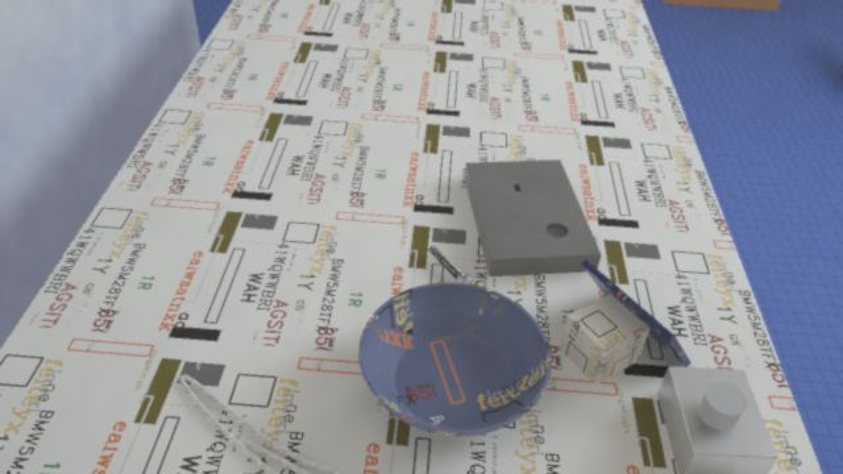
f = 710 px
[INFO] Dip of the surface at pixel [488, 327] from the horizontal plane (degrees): 48
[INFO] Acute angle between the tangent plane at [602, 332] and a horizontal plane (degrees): 0
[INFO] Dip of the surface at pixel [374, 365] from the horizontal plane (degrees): 54
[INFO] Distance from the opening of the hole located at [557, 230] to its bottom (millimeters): 6
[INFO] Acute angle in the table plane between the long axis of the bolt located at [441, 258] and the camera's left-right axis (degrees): 57
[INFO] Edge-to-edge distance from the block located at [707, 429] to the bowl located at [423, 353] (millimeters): 90
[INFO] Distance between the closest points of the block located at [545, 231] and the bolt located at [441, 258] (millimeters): 21
